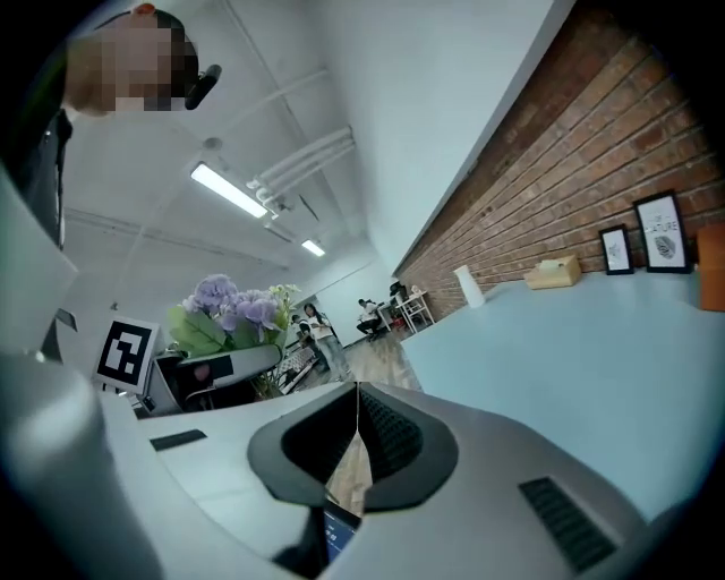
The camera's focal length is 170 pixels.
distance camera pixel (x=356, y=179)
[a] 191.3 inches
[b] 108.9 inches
b
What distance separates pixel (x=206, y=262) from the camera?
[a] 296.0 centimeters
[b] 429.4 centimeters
a
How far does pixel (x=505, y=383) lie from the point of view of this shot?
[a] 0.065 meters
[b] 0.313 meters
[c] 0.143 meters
b
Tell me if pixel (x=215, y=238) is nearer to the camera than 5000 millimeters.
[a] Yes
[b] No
a
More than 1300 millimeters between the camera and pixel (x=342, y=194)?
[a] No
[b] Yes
b
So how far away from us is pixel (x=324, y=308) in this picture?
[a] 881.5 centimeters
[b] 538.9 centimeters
b
